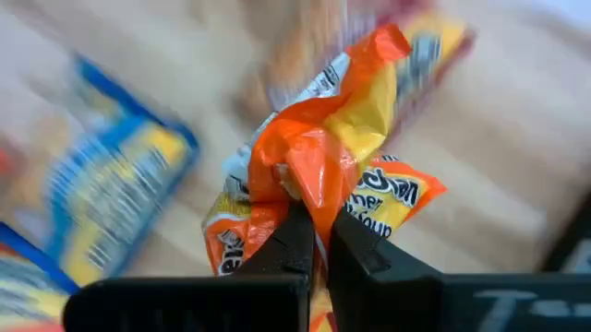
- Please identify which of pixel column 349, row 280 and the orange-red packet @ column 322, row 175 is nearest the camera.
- Pretty sure it's pixel column 349, row 280.
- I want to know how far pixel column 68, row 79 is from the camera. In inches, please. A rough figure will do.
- I'd say 10 in.
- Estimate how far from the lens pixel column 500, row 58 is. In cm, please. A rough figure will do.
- About 23 cm from the camera.
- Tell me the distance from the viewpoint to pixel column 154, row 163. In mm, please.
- That's 221 mm.
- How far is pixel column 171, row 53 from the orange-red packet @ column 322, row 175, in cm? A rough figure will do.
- ~21 cm
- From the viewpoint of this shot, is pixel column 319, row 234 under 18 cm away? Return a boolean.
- true
